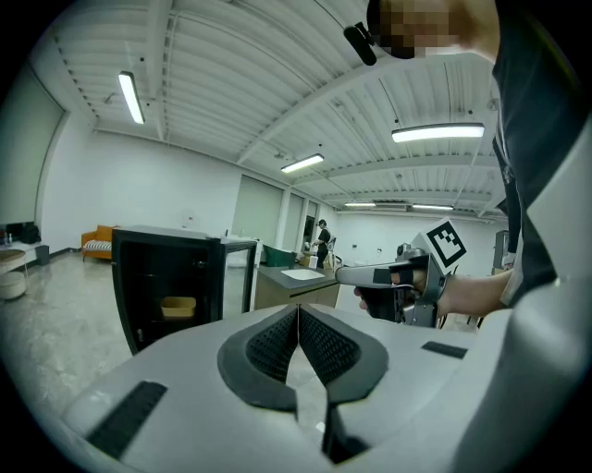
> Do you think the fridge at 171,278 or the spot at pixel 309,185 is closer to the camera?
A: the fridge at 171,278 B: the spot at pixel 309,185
A
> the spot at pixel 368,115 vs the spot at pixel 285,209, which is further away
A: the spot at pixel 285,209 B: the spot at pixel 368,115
A
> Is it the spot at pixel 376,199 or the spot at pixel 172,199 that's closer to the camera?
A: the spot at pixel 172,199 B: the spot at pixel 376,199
A
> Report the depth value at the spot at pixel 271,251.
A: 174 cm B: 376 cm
B
